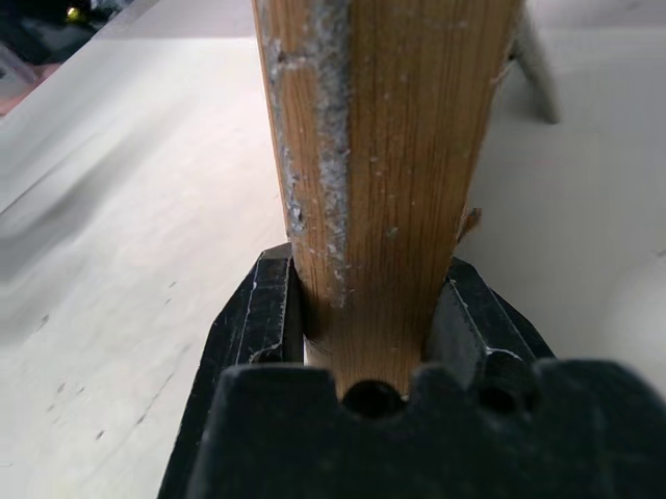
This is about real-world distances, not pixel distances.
How far do you reckon the spot at (543, 351) is from the spot at (132, 188)? Use a full sentence. The distance of the spot at (543, 351) from the spot at (132, 188) is about 9.8 in.
Does the spot at (540, 95) fall at a range of less than 4 in from the camera? Reply YES or NO. NO
Compute the depth of the spot at (280, 90) in camera coordinates. Use a full sentence. From where the picture was taken, the spot at (280, 90) is about 2.4 in away.
Which has the larger depth value, the spot at (412, 309) or the spot at (103, 208)? Use a full sentence. Between the spot at (412, 309) and the spot at (103, 208), the one lying at greater depth is the spot at (103, 208).
How far is it from the spot at (242, 309) over to the spot at (280, 90)? Use a full sentence. The distance from the spot at (242, 309) to the spot at (280, 90) is 1.5 in.
How far are the spot at (103, 208) and the spot at (540, 95) from each other? Use a full sentence. distance from the spot at (103, 208) to the spot at (540, 95) is roughly 9.6 in
Tell me if the spot at (132, 188) is farther away than the spot at (543, 351). Reply YES or NO. YES
Please tell me the depth of the spot at (242, 309) as seen from the camera. Tell me briefly. The scene depth at the spot at (242, 309) is 2.9 in.
